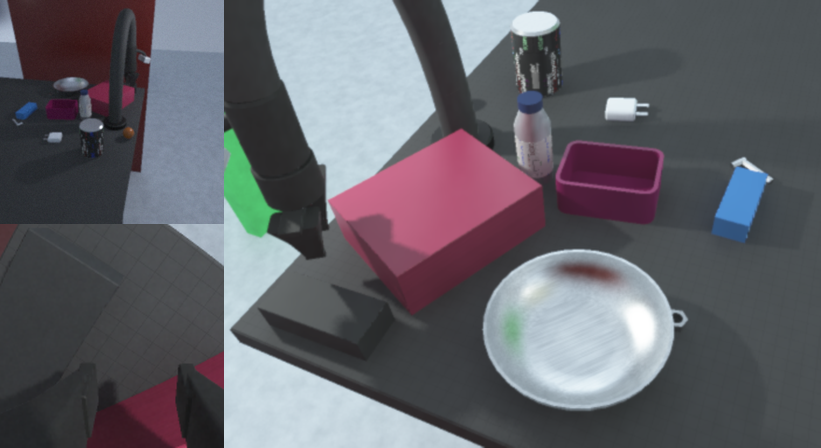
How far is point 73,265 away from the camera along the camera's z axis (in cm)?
12.9

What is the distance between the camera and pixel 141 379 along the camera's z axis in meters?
0.185

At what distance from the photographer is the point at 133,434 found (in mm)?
151

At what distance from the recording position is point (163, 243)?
5.98 inches

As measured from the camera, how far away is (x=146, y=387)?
187 mm

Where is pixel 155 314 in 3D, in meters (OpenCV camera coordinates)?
(0.027, -0.013, 0.168)

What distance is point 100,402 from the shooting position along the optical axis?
0.196 meters

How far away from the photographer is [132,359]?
180mm

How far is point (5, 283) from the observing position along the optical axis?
0.447 feet

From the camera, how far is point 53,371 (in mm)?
152
